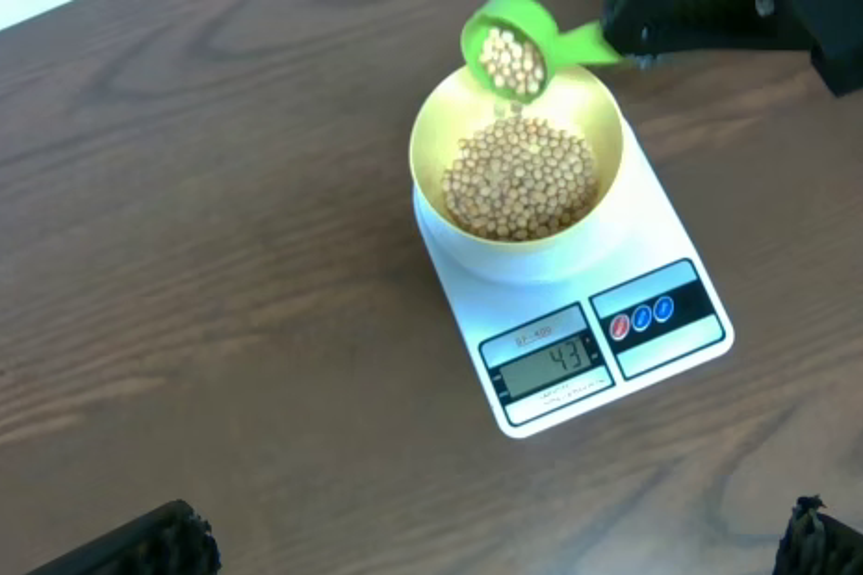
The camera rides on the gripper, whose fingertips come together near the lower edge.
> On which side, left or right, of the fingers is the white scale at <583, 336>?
Right, no doubt.
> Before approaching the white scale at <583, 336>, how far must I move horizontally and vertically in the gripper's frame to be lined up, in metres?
The gripper should go 0.050 m right and 0.089 m down.
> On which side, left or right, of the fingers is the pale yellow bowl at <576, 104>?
Right, no doubt.
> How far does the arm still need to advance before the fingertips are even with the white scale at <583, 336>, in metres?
Around 0.255 m to go.
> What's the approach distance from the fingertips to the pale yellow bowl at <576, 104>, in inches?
Roughly 12.1 in ahead of the tips.
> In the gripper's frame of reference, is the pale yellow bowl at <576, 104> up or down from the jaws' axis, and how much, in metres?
You'd move 0.038 m up.
